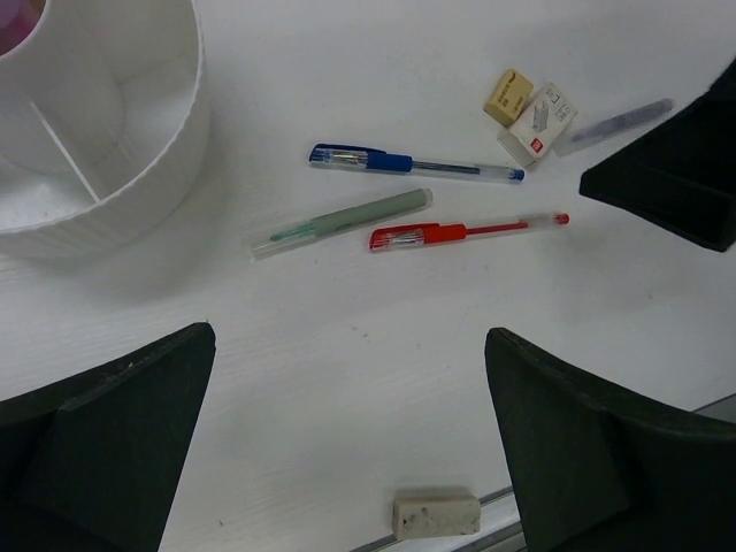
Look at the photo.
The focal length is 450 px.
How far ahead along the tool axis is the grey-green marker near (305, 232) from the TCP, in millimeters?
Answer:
~109 mm.
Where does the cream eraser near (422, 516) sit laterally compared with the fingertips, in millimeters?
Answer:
Right: 41 mm.
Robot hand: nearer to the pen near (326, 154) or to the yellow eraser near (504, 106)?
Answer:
The pen.
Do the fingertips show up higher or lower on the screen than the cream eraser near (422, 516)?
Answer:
Higher.
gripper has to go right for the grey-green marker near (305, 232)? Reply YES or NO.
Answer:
NO.
